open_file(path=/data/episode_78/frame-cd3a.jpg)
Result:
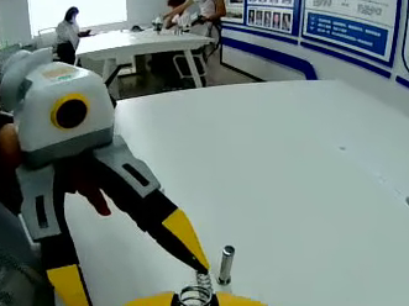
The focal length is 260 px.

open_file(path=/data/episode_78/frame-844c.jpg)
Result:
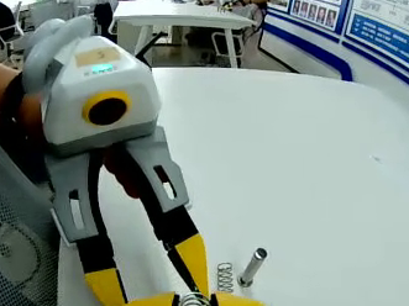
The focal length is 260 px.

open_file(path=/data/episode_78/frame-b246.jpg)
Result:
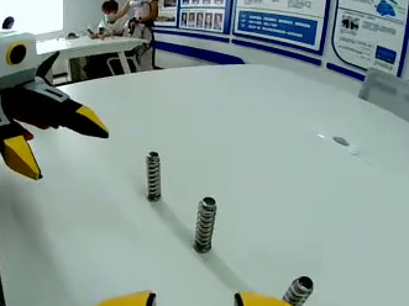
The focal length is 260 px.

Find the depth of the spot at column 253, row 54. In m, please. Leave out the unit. 2.798
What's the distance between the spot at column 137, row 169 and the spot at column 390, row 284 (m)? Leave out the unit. 0.344
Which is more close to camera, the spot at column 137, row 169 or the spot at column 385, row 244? spot at column 385, row 244
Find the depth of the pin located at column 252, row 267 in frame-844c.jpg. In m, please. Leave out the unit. 0.223
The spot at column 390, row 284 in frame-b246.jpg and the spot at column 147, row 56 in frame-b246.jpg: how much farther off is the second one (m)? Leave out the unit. 2.503
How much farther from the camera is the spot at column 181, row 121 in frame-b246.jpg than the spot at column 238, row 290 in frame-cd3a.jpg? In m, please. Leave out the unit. 0.245
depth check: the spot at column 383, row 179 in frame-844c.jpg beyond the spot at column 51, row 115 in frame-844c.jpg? Yes.
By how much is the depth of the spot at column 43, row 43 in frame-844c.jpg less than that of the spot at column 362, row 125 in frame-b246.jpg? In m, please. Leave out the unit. 0.505
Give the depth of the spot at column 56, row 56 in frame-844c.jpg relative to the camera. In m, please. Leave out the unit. 0.127
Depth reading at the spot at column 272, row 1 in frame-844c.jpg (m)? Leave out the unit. 3.711
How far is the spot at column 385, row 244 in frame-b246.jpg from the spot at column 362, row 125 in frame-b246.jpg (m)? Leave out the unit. 0.479
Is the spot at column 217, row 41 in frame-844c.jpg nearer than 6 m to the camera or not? Yes.
